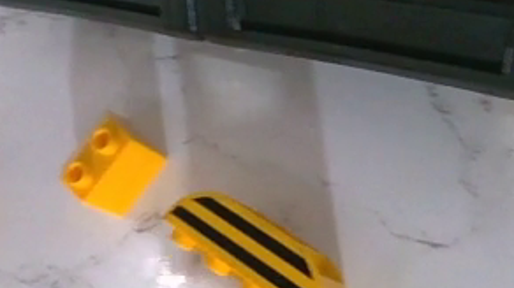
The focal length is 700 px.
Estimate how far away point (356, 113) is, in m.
0.252
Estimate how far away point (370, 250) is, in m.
0.236
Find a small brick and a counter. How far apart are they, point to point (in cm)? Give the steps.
Small brick: at (110, 160), depth ≈ 26.1 cm
Counter: at (490, 248), depth ≈ 21.8 cm
Offset in the image plane ≈ 12.7 cm
Depth offset = 26.1 - 21.8 = 4.3 cm
Distance = sqrt(offset in the image plane^2 + depth offset^2) = sqrt(12.7^2 + 4.3^2) = 13.4 cm
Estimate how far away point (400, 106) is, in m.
0.244
